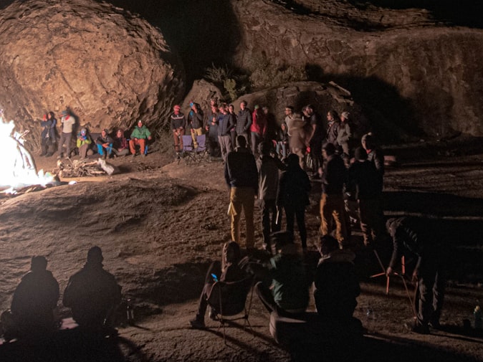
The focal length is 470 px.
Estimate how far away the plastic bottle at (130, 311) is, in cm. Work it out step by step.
Edges: (128, 298), (130, 325)
Actual span ≈ 34.4 cm
Span in pixels = √((130 − 128)² + (325 − 298)²) = 27 px
Distance from the camera = focal length × actual span / span in pixels = 470 × 34.4 / 27 = 598.8 cm
